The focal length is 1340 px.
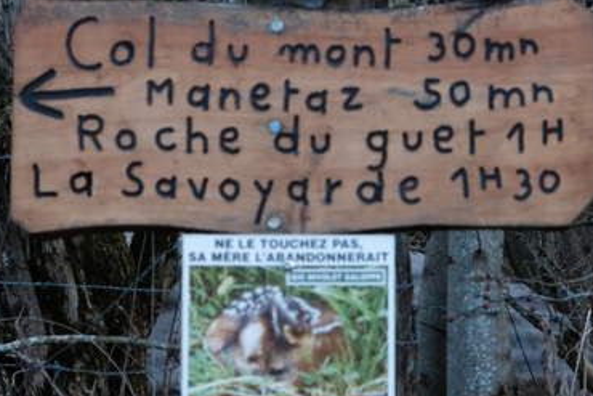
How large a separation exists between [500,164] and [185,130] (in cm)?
66

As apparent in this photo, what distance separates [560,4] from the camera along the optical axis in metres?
2.84

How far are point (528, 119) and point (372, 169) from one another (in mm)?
339

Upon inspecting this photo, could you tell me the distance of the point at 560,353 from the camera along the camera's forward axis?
6.47m

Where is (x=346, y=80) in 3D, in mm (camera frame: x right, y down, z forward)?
(105, -244, 2813)

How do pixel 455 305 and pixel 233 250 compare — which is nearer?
pixel 233 250

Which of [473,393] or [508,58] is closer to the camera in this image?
[508,58]

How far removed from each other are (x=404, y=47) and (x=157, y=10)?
1.73 feet

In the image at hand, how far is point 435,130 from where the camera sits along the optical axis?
2.80m

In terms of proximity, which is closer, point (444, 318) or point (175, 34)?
point (175, 34)

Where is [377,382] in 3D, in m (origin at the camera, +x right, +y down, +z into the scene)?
(0.17, 0.38, 2.77)

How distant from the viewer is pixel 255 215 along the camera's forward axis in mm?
2795

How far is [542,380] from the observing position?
5.75 meters

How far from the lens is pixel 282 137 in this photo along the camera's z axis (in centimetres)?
281

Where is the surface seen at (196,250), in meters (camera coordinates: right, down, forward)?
(-0.21, 0.11, 2.77)

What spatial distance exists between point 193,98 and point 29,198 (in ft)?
1.31

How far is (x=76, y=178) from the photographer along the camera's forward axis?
279 centimetres

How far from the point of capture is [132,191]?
278 cm

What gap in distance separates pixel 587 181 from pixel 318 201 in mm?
560

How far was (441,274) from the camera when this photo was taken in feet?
16.7

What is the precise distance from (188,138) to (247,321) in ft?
1.32
